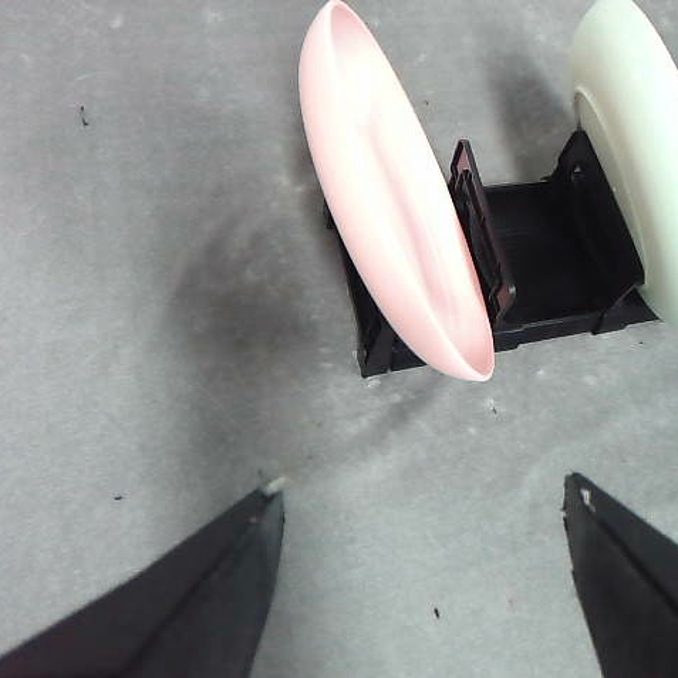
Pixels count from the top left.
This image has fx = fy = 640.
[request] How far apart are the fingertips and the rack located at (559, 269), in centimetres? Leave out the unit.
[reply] 34.3
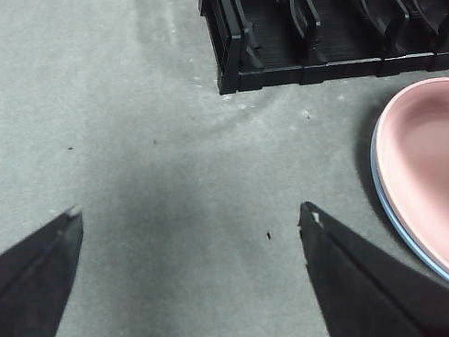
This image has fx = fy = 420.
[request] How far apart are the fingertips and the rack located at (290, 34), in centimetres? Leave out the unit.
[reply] 35.1
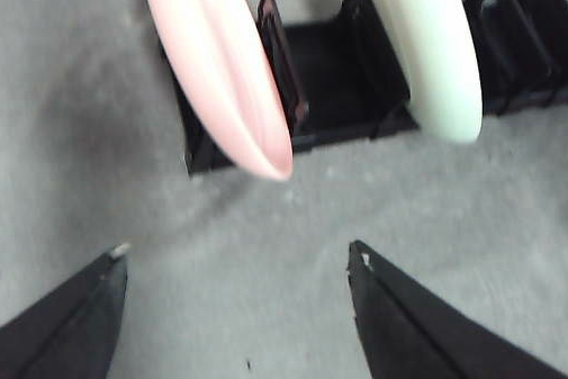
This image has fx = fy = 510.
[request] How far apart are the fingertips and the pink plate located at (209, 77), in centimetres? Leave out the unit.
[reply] 14.8
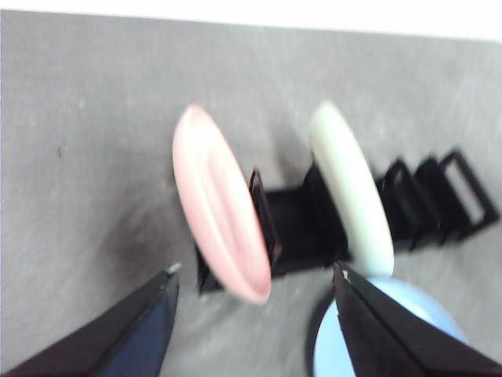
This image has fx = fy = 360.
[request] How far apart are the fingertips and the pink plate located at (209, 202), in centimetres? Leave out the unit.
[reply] 16.9
